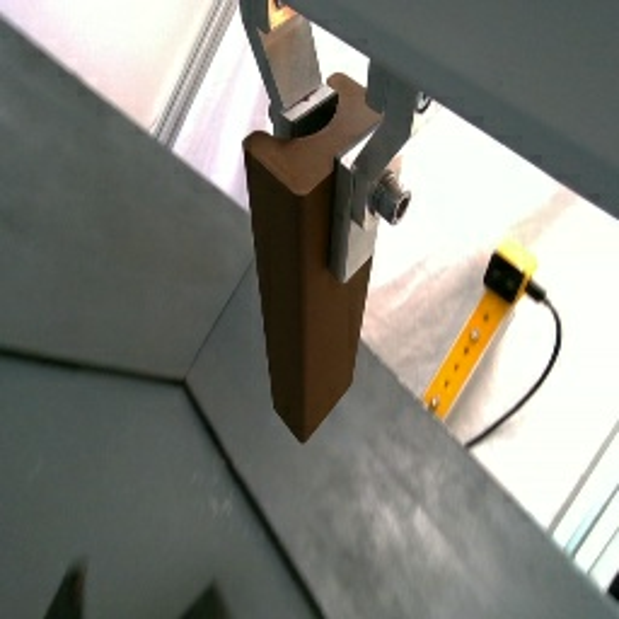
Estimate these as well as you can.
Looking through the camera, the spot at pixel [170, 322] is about 16.8 inches away.
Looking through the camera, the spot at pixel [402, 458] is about 15.5 inches away.
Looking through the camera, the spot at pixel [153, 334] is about 16.0 inches away.
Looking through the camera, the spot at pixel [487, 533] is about 13.9 inches away.
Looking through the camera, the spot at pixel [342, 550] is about 13.3 inches away.
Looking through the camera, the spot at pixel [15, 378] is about 11.3 inches away.
